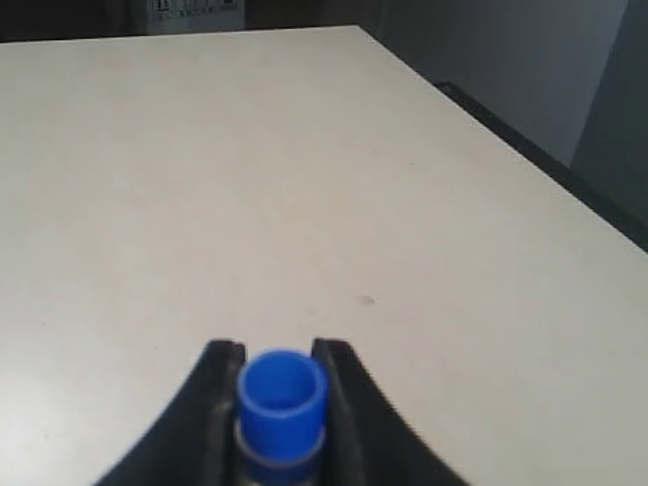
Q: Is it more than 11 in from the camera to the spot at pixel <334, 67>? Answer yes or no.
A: Yes
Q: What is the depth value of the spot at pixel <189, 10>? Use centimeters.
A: 141.7
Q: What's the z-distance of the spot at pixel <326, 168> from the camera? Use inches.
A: 20.2
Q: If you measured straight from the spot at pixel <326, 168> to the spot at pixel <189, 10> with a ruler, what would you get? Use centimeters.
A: 103.2
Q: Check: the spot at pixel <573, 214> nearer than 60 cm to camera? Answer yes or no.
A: Yes
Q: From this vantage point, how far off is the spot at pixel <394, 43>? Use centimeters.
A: 136.0
